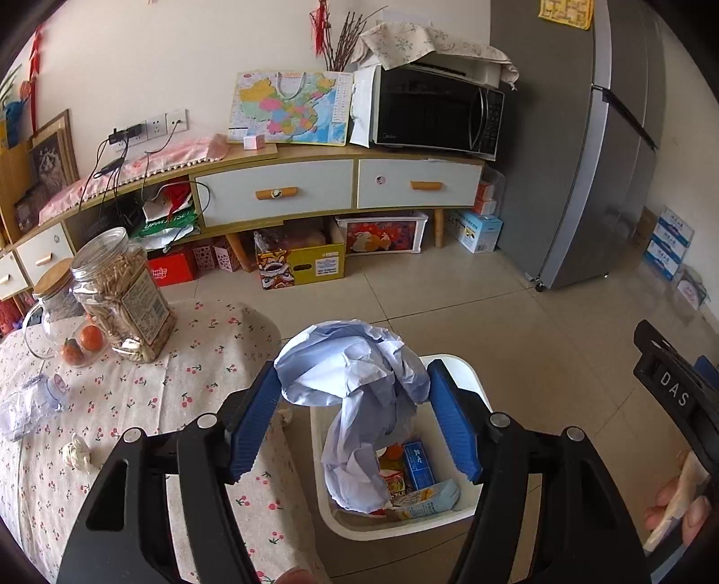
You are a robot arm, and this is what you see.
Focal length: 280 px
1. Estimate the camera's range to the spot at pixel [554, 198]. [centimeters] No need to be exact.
75 centimeters
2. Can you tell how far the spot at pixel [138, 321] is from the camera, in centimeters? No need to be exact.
25 centimeters
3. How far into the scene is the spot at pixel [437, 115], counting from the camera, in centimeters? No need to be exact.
68 centimeters
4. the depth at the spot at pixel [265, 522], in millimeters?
170 millimeters
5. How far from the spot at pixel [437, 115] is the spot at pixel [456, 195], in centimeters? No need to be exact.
33 centimeters
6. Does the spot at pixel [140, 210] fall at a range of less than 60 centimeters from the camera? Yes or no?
no
